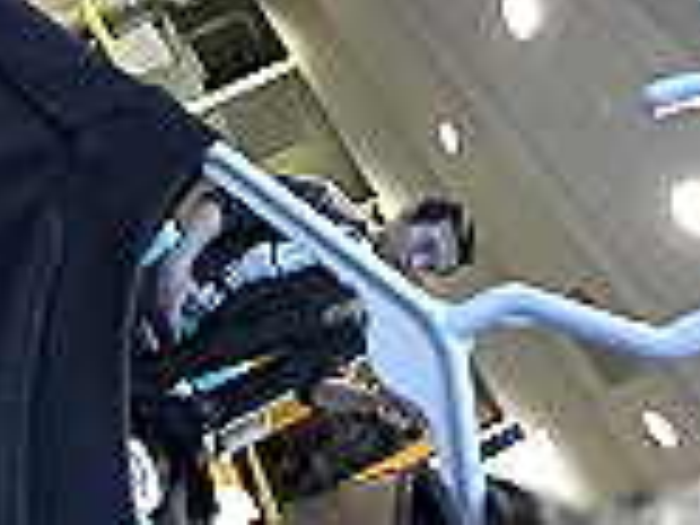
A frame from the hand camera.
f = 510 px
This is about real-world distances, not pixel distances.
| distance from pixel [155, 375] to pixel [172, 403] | 2.8 inches |
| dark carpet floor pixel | dark carpet floor not found |
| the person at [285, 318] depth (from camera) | 40.7 inches |
